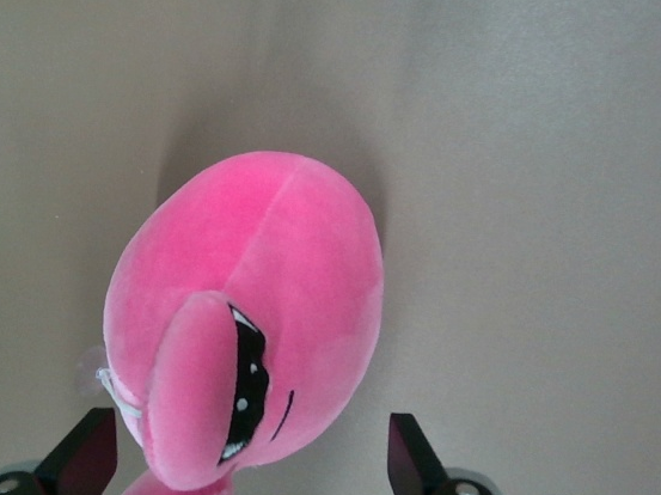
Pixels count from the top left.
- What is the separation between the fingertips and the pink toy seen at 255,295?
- About 54 millimetres
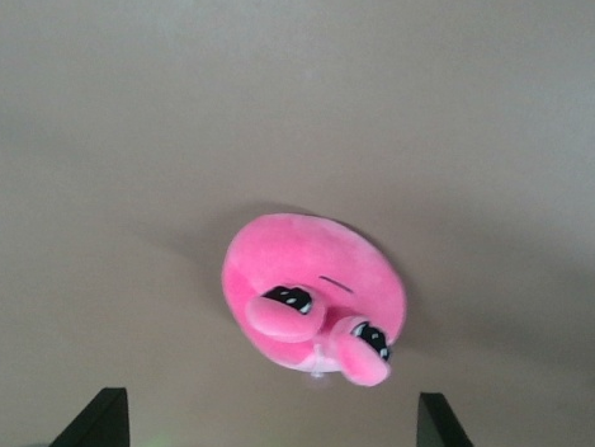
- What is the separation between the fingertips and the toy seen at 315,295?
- About 246 millimetres
